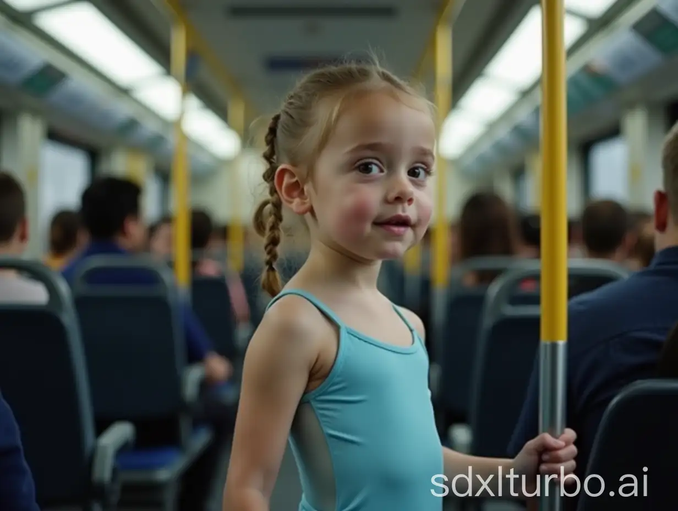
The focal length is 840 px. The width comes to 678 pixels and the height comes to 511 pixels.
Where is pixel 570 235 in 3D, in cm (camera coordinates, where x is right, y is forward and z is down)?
(159, 573, -13)

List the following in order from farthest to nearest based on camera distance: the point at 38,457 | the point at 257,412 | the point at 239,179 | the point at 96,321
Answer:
the point at 239,179
the point at 96,321
the point at 38,457
the point at 257,412

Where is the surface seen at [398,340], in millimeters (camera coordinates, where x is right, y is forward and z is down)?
(78, 1100, 112)

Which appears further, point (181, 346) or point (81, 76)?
point (81, 76)

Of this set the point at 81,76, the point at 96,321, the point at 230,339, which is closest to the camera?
the point at 96,321

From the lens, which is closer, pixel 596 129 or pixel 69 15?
pixel 69 15

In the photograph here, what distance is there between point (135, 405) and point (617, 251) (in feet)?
6.52

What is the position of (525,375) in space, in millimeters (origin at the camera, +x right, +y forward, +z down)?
(504, 2262, 326)

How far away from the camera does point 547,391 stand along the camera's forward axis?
1.12m

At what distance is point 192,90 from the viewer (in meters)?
7.98

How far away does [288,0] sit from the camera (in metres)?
4.67

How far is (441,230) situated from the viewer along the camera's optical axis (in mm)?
4117

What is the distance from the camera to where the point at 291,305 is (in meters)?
1.02

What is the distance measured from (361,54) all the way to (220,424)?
275cm

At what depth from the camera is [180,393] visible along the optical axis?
9.53 ft

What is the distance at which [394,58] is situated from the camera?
6094 millimetres

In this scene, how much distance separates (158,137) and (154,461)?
7184 millimetres

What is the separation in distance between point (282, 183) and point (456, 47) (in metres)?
5.10

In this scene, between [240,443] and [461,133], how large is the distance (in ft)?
35.3

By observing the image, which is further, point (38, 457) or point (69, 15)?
point (69, 15)

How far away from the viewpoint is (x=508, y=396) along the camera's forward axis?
229cm

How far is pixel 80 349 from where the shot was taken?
6.61 feet

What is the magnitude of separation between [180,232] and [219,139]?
27.8ft
